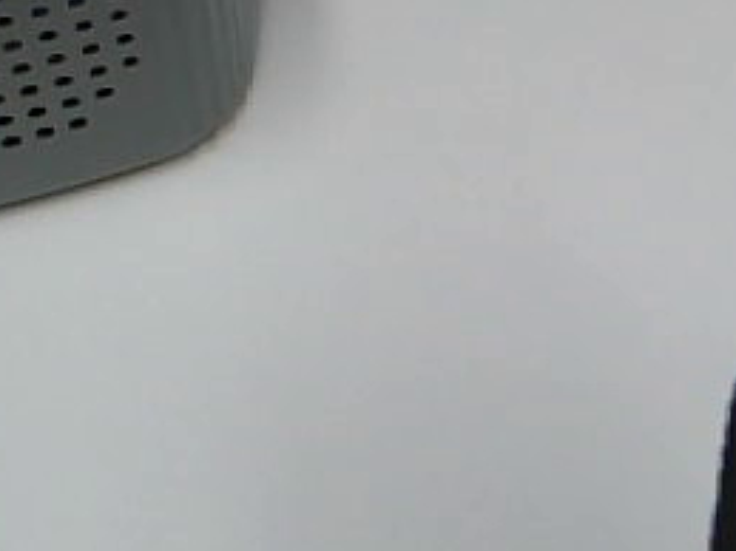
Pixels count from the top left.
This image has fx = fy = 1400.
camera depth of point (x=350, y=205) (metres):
0.447
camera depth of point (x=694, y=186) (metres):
0.445
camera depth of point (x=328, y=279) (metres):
0.432
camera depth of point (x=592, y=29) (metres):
0.484
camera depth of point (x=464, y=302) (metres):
0.425
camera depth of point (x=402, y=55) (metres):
0.482
